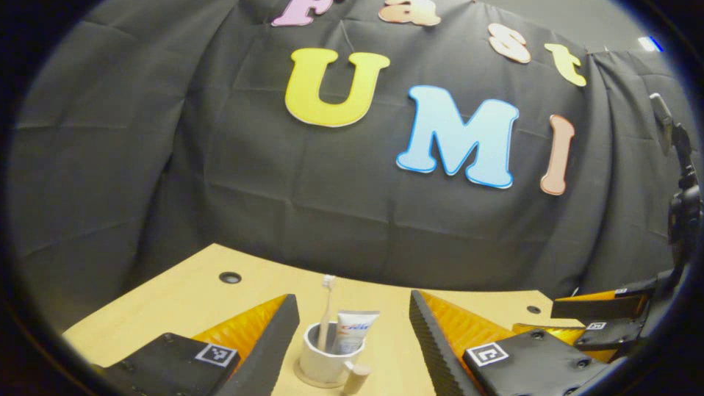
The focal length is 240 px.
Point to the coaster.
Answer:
[319,384]

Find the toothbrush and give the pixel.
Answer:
[326,312]

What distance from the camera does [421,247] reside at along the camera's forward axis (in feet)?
2.453

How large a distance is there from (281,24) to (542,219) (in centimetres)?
148.5

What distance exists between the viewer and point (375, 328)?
0.422 metres

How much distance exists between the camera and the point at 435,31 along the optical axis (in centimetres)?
70.4

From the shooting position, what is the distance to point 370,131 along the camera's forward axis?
75.7 cm

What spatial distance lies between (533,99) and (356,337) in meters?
1.075

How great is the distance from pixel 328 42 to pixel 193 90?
646 mm

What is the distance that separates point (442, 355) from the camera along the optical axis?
7.0 cm

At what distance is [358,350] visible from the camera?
0.257m

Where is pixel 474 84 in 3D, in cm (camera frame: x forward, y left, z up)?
(70.3, -45.8, 48.0)

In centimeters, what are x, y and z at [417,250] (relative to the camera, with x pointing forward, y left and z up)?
(74.9, -21.6, -19.9)

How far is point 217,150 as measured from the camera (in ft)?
2.544

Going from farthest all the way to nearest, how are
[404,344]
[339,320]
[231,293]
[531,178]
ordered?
[531,178] > [231,293] > [404,344] > [339,320]

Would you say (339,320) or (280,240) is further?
(280,240)

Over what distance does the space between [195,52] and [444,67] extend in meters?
1.106

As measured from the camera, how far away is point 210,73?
30.65 inches

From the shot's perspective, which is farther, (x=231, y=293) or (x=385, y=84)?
(x=385, y=84)
